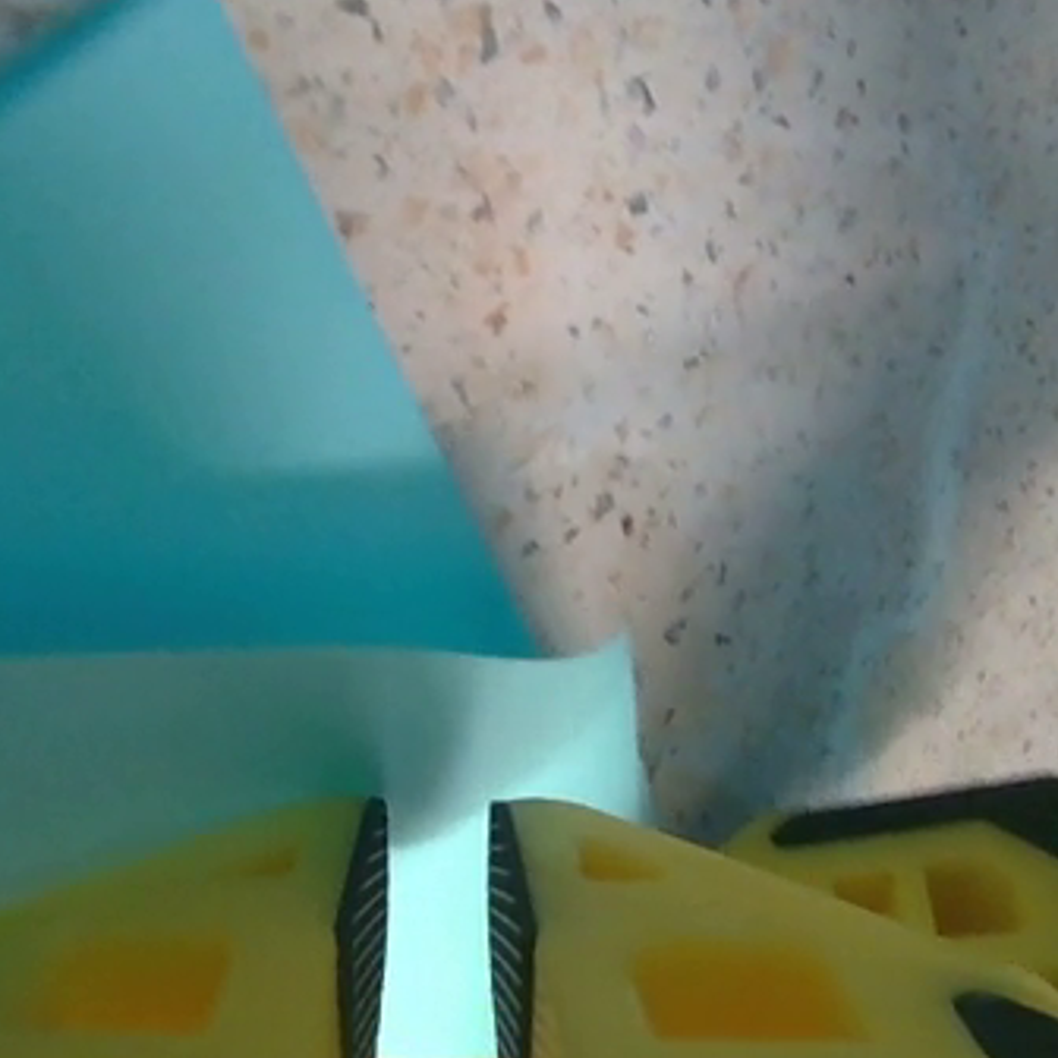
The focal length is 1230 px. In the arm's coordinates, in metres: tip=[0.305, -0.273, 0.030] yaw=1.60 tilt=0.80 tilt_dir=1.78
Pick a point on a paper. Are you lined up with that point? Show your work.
Paper: at (61, 398)
Where the gripper would land if lowered straight down: (278, 744)
Error right in the picture ≈ -0.018 m
Error up in the picture ≈ 0.037 m
Picture right, in the arm's axes = (cos(yaw), sin(yaw)) = (cos(1.60), sin(1.60)) = (-0.029, 1.000)
Picture up, in the arm's axes = (-sin(yaw), cos(yaw)) = (-1.000, -0.029)
Move = error right · picture right + error up · picture up = -0.018 · (-0.029, 1.000) + 0.037 · (-1.000, -0.029) = (-0.036, -0.019) m
New position = tip + move = (0.305, -0.273) + (-0.036, -0.019) = (0.269, -0.292) m
Length of the move = √((-0.036)² + (-0.019)²) = 0.041 m
Lined up (within 0.02 m)? 0.041 ≥ 0.02, so no
